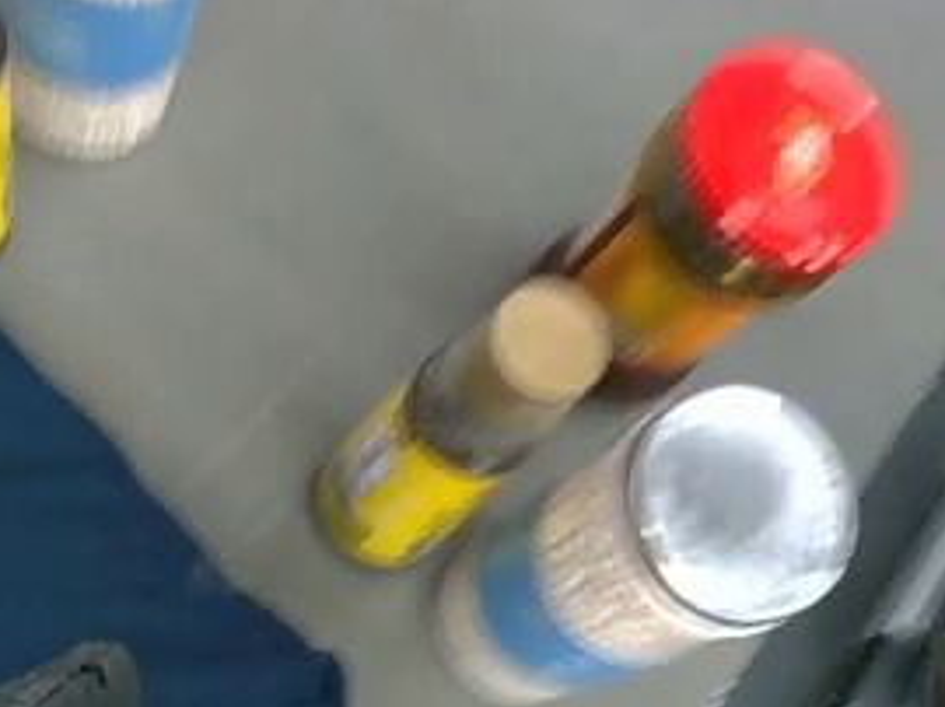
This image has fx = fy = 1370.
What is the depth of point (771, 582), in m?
0.322
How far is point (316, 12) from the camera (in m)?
0.489
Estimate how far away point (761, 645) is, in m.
0.505
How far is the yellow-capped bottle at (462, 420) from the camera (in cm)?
35.0
